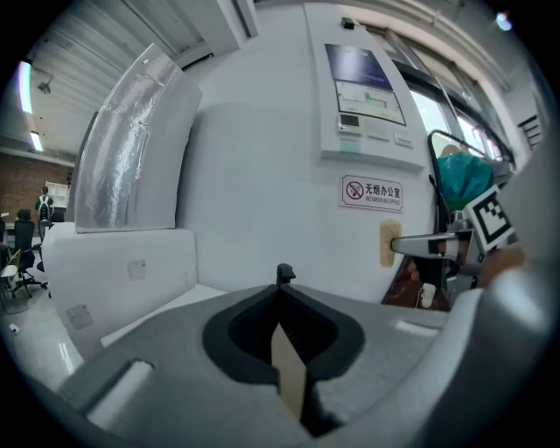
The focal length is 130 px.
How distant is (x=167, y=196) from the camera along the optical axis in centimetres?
41.1

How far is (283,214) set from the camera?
0.455 meters

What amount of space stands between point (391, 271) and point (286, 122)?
0.706 meters

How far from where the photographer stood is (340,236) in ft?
1.396

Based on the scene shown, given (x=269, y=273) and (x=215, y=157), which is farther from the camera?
(x=215, y=157)

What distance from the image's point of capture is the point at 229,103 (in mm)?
508

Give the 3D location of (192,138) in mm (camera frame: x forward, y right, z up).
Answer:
(530, -436, 419)

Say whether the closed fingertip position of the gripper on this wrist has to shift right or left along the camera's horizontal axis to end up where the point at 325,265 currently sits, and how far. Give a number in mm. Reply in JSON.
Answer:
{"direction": "right", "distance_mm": 152}

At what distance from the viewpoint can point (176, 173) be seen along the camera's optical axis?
17.21 inches

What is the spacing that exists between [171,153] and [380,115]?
82.9 cm

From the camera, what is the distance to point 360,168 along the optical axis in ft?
1.373

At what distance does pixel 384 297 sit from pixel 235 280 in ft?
1.881

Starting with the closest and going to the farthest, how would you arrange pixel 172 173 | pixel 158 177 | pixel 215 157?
pixel 158 177
pixel 172 173
pixel 215 157

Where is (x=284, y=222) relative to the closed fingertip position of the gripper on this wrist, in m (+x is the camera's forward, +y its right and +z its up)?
(0.344, 0.013, 0.050)

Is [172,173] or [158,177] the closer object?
[158,177]

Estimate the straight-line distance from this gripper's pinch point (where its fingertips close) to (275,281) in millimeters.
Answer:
378

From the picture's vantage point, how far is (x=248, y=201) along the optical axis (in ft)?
1.557

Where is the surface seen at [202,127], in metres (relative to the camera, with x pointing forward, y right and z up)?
(0.524, -0.381, 0.474)

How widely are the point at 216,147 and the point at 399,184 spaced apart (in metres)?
0.761

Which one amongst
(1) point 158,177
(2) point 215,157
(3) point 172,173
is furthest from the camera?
(2) point 215,157

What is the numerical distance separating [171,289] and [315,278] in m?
0.515

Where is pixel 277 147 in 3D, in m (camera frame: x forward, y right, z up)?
(0.465, -0.004, 0.284)

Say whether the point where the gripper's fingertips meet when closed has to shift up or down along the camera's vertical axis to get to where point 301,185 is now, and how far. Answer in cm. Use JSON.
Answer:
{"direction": "up", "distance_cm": 17.9}

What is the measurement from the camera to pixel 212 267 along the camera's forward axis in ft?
1.608

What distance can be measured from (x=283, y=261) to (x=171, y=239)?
403 millimetres

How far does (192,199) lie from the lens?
1.679ft

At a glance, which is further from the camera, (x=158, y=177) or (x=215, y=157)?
(x=215, y=157)
